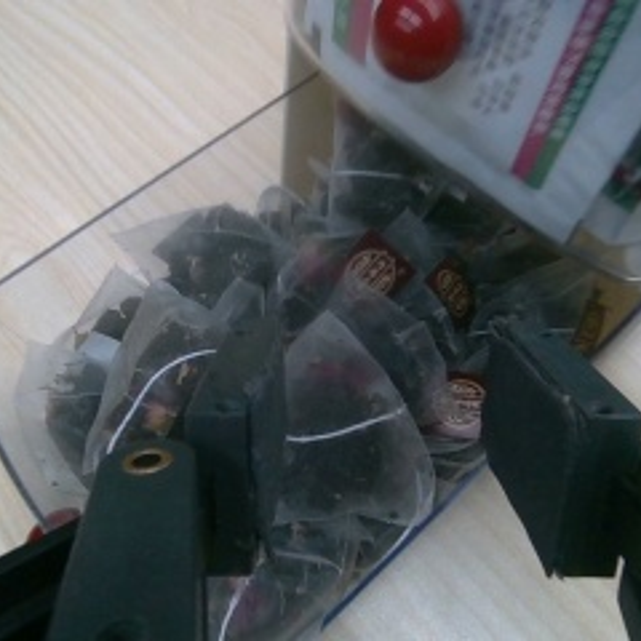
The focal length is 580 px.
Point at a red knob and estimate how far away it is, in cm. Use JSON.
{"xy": [415, 30], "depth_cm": 10.5}
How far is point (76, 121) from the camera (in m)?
0.287
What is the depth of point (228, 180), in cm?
18.3
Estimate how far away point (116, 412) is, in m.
0.137
